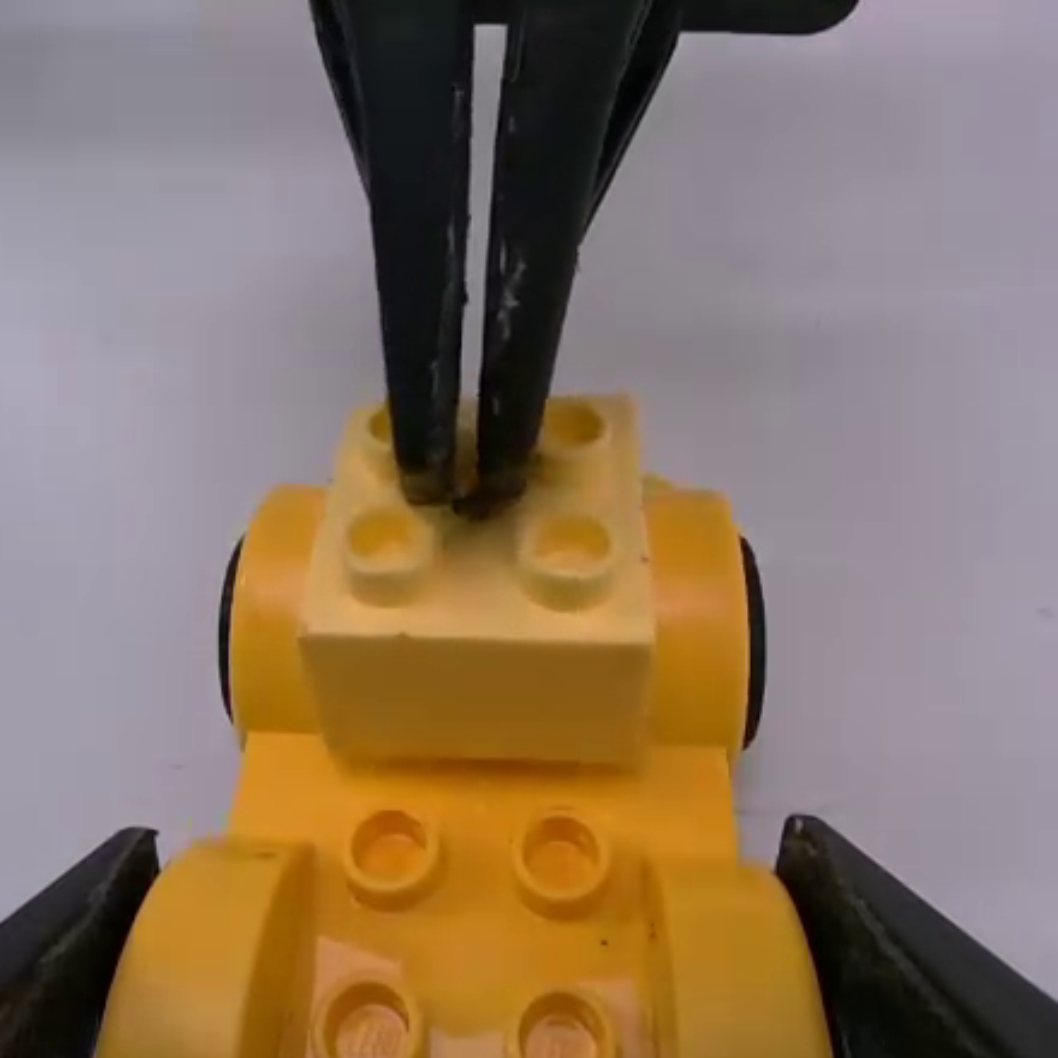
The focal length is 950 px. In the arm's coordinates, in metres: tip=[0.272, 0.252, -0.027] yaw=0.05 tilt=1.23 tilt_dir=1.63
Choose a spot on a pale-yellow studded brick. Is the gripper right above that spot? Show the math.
Pale-yellow studded brick: at (479, 696)
Where the gripper would land: (471, 878)
Gap right in the picture: about 0.002 m
Gap up in the picture: about 0.008 m
Picture right, in the arm's axes = (cos(yaw), sin(yaw)) = (cos(0.05), sin(0.05)) = (0.999, 0.050)
Picture up, in the arm's axes = (-sin(yaw), cos(yaw)) = (-0.050, 0.999)
Move = gap right * picture right + gap up * picture up = 0.002 * (0.999, 0.050) + 0.008 * (-0.050, 0.999) = (0.002, 0.008) m
Goal = tip + move = (0.272, 0.252) + (0.002, 0.008) = (0.274, 0.260) m
Distance to move = sqrt(0.002^2 + 0.008^2) = 0.008 m
Lined up (within 0.02 m)? 0.008 < 0.02, so yes
